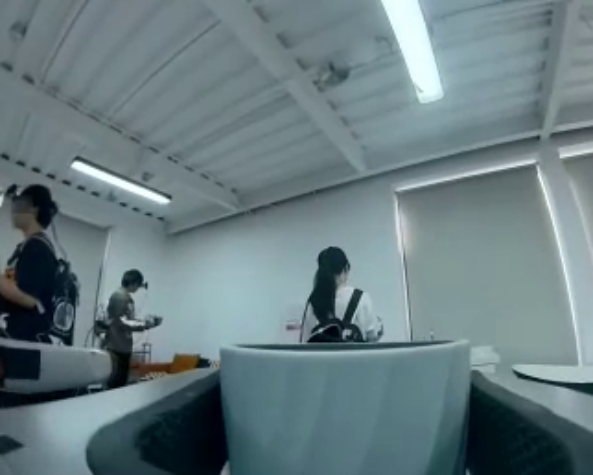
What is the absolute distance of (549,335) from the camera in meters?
2.266

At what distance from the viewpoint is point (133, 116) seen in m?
2.990

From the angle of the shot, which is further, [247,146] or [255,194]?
[255,194]

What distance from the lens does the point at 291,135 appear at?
3.338 meters

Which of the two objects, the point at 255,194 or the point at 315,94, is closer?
the point at 315,94

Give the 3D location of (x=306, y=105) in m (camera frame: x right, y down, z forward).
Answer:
(0.075, -1.286, 2.566)

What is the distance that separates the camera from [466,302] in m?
2.927

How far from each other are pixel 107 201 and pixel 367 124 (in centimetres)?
521.1

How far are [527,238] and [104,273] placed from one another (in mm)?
7097

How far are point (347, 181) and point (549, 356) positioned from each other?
3.566 m

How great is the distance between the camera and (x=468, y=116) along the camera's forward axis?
2.728 metres

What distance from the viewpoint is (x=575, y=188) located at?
233.0 centimetres

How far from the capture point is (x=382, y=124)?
9.974 feet

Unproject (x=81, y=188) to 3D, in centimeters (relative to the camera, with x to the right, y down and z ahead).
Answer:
(-416.0, -89.7, 478.7)

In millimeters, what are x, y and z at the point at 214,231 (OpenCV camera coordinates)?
(-1617, -122, 5477)

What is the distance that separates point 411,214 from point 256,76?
2.574 m

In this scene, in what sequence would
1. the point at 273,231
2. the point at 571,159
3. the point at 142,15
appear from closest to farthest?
the point at 142,15 → the point at 571,159 → the point at 273,231

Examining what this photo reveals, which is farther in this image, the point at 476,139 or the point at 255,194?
the point at 255,194

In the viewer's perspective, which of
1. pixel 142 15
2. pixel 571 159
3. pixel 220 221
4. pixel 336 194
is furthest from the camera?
pixel 220 221

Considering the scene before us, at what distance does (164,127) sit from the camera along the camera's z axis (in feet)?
10.510

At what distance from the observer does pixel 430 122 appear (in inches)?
114.54

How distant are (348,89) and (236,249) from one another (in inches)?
132.72

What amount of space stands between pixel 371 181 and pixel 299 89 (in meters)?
1.951
